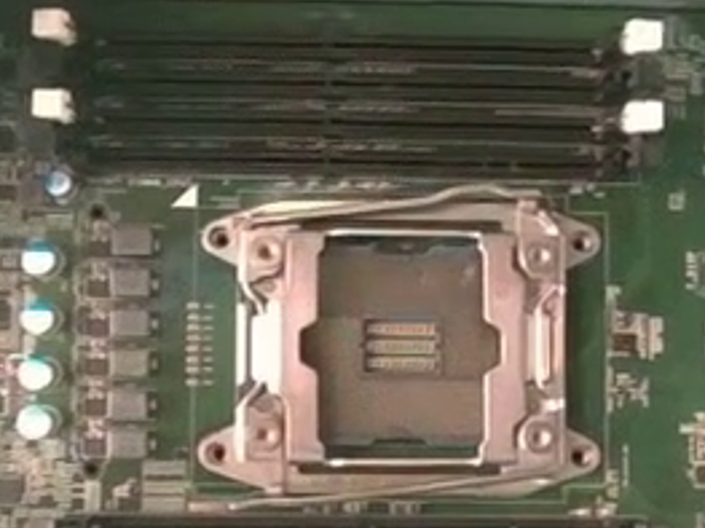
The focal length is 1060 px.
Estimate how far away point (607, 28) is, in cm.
27.5
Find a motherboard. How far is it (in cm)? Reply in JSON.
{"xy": [320, 381], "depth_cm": 27.0}
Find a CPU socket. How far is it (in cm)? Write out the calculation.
Location: (403, 322)
Edges: (239, 343), (564, 343)
Apparent size = 564 - 239 = 325 px
Physical size ≈ 8.3 cm
Distance = focal length · physical size / apparent size = 1060 · 8.3 / 325 = 27.1 cm
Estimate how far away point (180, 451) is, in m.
0.272
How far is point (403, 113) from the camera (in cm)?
27.4
